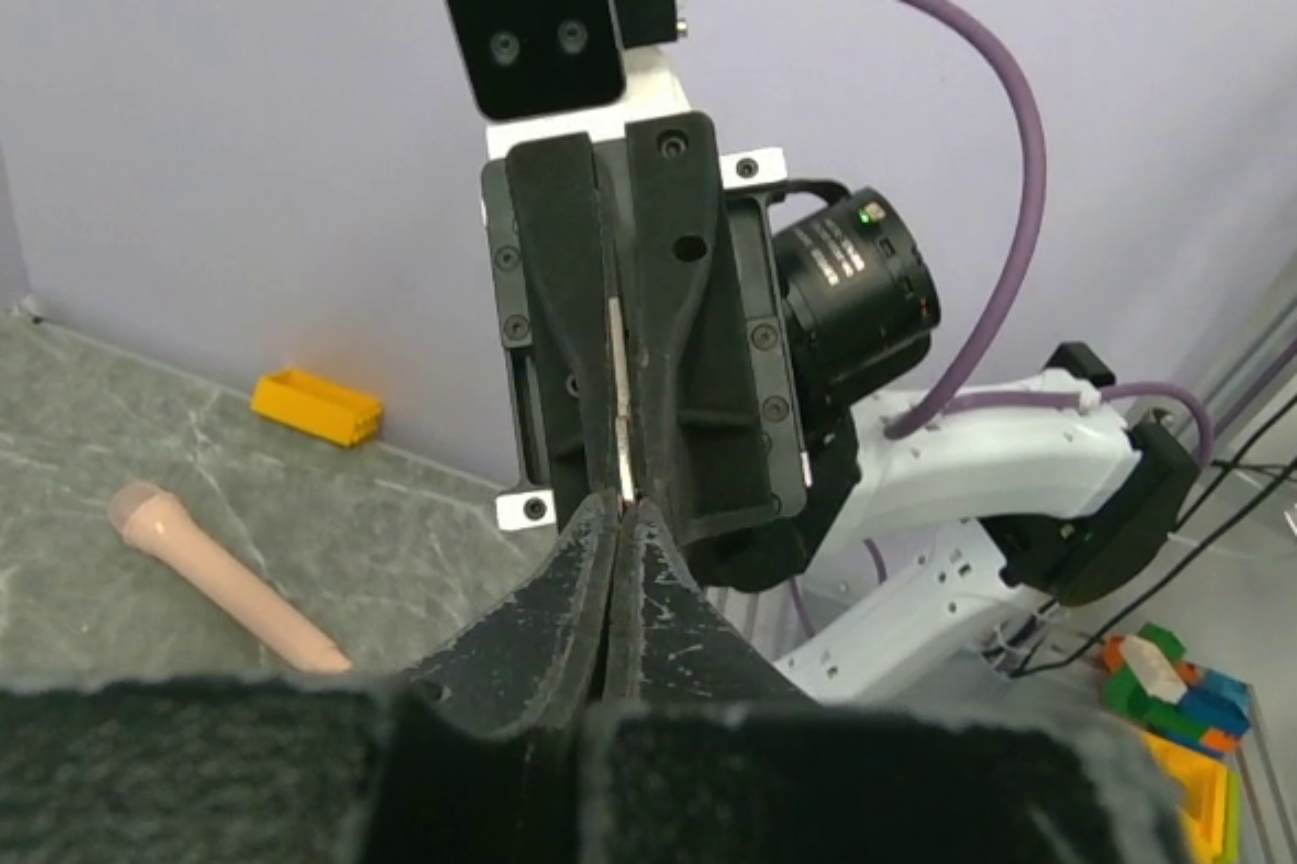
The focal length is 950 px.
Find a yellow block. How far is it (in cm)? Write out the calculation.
Position in the image: (319, 407)
Endpoints: (255, 383), (379, 429)
Span in the image = √((379 − 255)² + (429 − 383)²) = 132 px
Real span ≈ 11.6 cm
Distance = focal length × real span ÷ span in the image = 950 × 11.6 ÷ 132 = 83.5 cm
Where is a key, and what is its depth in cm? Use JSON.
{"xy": [616, 390], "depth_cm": 17.8}
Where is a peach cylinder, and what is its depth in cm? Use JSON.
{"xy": [227, 581], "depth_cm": 71.4}
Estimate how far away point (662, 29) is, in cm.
25.9
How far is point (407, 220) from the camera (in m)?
0.787
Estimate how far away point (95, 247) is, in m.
0.868
